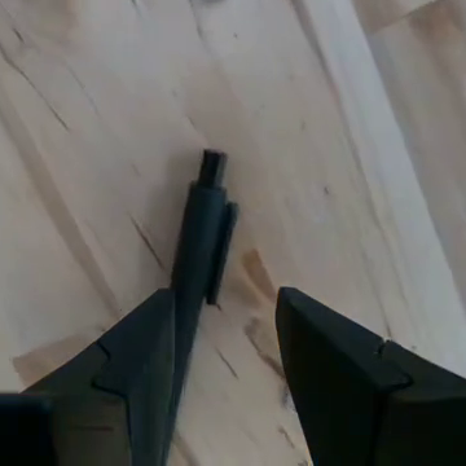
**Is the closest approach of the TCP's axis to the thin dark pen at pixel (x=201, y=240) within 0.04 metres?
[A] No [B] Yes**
B

